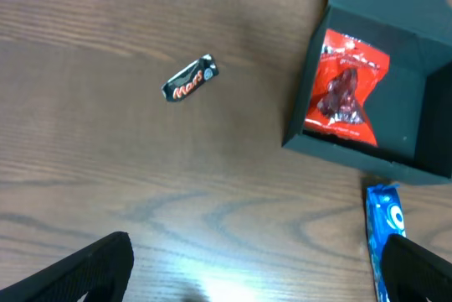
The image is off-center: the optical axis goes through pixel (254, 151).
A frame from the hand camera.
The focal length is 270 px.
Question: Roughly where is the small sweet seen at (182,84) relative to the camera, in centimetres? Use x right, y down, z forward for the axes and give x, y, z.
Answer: [-9.6, -8.9, 36.2]

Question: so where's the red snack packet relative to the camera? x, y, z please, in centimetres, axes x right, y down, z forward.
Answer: [13.5, -11.8, 36.7]

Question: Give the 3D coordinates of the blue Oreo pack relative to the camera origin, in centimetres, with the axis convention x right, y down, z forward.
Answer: [16.7, 9.4, 34.5]

